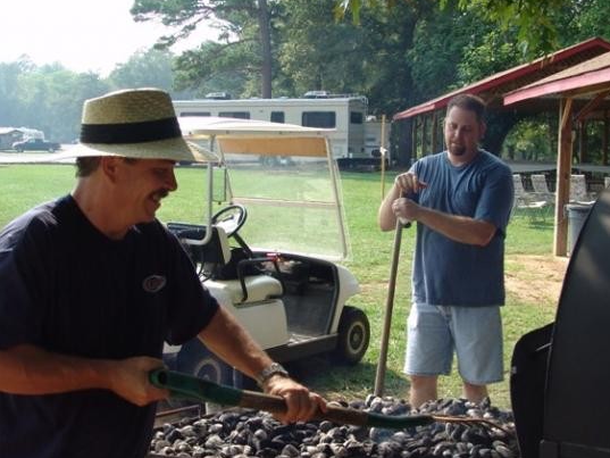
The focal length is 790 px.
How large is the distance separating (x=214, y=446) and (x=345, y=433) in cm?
53

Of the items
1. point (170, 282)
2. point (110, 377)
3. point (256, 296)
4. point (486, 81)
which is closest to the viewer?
point (110, 377)

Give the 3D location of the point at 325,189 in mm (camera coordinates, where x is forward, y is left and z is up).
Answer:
(6258, -163, 317)

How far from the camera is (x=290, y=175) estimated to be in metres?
6.35

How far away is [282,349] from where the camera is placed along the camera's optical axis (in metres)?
5.75

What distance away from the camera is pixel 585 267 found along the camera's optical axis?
79.0 inches

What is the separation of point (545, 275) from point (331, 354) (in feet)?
17.0

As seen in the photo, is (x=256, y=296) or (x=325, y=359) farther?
(x=325, y=359)

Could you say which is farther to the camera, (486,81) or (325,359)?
(486,81)

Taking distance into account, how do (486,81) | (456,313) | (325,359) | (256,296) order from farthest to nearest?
1. (486,81)
2. (325,359)
3. (256,296)
4. (456,313)

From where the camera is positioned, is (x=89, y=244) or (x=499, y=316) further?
(x=499, y=316)

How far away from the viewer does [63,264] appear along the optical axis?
1.94 metres

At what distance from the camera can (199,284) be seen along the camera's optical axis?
8.01ft

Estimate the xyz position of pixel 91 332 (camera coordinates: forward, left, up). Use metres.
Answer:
(2.00, 0.54, -0.26)

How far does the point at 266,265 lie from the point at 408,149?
29459mm

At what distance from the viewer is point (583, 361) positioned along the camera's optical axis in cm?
193

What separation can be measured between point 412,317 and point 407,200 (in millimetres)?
638

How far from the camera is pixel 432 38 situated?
30729 millimetres

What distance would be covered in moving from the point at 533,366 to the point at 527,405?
111mm

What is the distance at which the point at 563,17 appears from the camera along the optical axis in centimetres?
2281

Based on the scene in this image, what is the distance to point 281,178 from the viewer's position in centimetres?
639

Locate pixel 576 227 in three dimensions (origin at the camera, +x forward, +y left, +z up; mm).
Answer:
(11499, -3951, 18)

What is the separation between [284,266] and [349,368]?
0.99 metres
